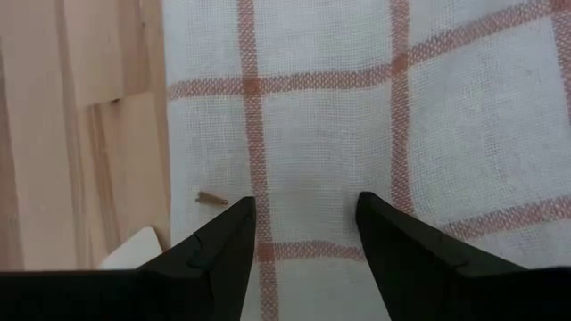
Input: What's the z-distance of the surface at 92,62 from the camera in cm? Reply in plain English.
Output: The depth is 12.3 centimetres.
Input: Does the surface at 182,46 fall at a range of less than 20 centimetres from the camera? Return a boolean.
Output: true
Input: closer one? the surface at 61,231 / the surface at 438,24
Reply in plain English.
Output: Closer: the surface at 438,24
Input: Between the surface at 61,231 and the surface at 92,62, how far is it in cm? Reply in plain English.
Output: It comes to 7.7 centimetres.
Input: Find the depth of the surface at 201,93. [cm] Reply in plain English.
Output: Maybe 11.1 centimetres.
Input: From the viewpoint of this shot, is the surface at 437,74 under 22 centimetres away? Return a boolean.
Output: true
